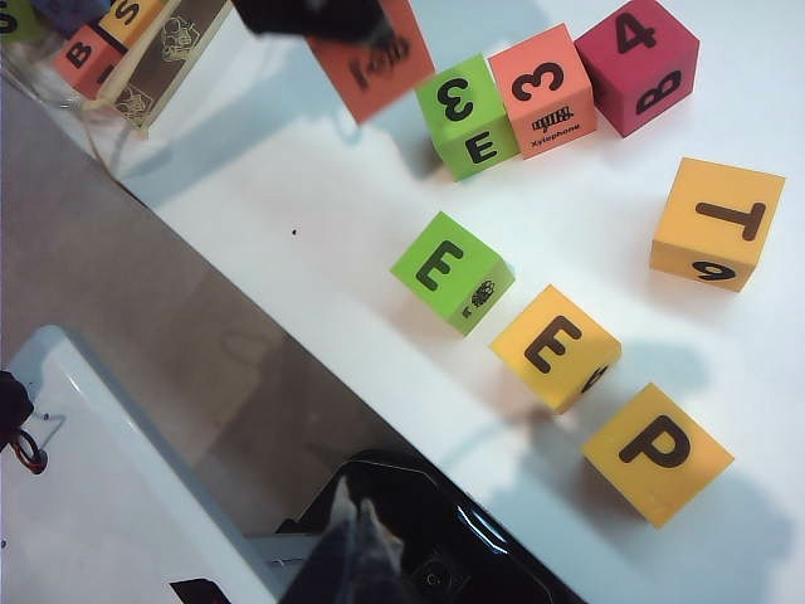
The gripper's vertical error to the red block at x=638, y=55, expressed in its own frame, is 0.028 meters up.
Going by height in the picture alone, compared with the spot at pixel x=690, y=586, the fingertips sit higher.
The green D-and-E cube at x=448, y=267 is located 0.255 meters from the end effector's fingertips.
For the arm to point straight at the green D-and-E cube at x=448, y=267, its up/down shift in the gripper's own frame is 0.081 meters down.
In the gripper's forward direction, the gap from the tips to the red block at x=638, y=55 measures 0.298 meters.
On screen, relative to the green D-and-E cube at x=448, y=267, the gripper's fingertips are lower.
